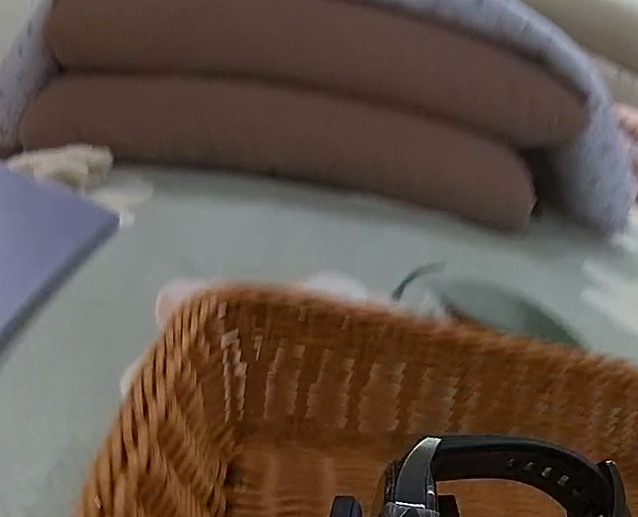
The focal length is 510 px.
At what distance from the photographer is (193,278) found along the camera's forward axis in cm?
34.6

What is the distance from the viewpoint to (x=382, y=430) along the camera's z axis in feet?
0.709

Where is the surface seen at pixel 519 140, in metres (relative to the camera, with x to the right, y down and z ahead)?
(0.229, -0.150, 0.564)

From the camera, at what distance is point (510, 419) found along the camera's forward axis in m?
0.216

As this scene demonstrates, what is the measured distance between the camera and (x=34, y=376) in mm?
234

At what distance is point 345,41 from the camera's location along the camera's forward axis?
0.503 m

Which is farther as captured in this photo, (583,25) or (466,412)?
(583,25)

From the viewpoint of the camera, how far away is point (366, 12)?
500 mm

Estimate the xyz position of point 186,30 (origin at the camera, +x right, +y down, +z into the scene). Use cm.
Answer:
(-14.4, -24.6, 48.9)

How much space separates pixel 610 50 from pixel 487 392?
1660 mm

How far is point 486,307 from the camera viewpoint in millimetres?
382

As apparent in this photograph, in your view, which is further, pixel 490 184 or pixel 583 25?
pixel 583 25

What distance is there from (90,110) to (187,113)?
0.377 ft

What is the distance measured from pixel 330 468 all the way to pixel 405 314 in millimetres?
73

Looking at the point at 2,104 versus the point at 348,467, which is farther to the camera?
the point at 2,104

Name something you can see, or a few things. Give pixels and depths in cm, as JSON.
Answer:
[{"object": "brown wicker basket", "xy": [179, 475], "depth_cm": 15.1}, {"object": "black wristwatch", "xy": [583, 508], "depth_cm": 9.6}]

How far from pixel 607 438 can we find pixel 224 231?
12.74 inches

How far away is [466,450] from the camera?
4.11 inches
